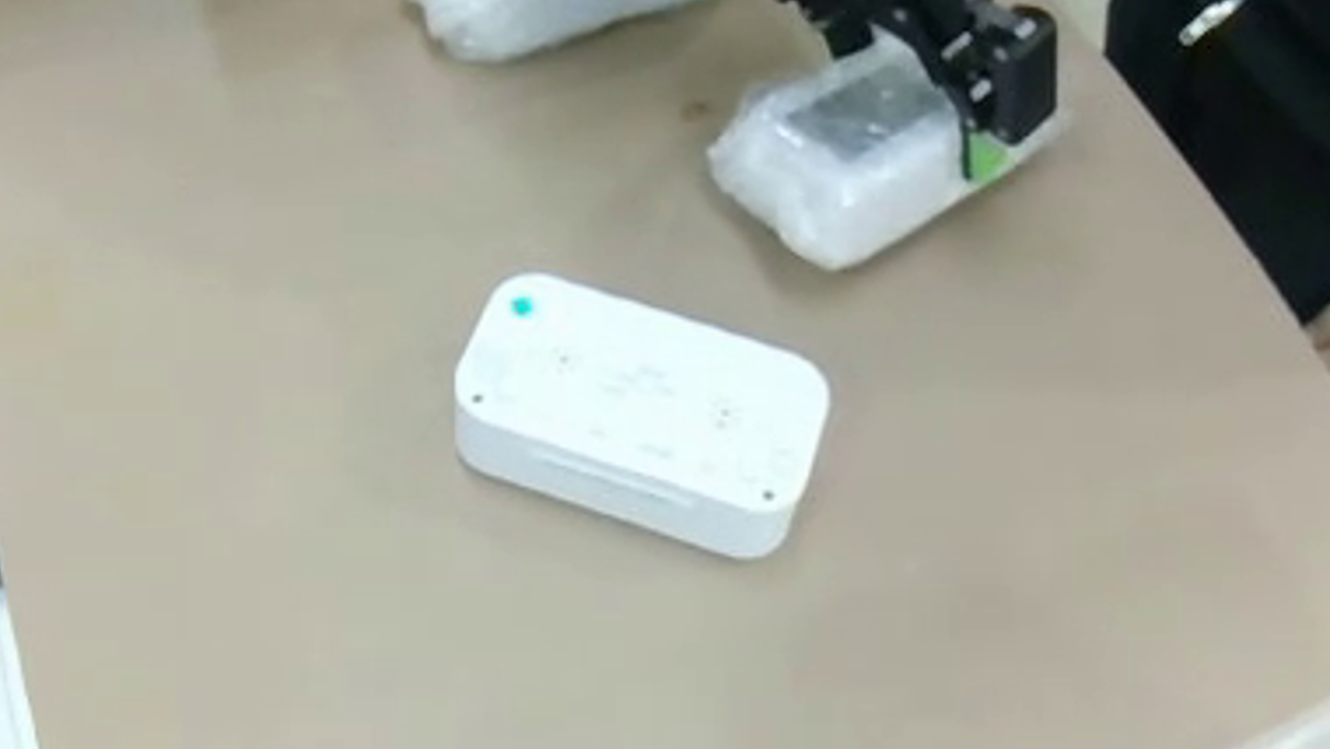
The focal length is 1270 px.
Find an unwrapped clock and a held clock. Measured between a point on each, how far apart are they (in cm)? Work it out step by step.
Unwrapped clock: pixel (638, 414), depth ≈ 46.1 cm
Held clock: pixel (848, 155), depth ≈ 51.1 cm
Difference across the image ≈ 14.2 cm
Depth difference = 51.1 − 46.1 = 5.0 cm
Straight-line distance = √(difference across the image² + depth difference²) = √(14.2² + 5.0²) = 15.1 cm
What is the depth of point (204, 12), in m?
0.616
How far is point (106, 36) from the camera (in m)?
0.607
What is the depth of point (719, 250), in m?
0.556
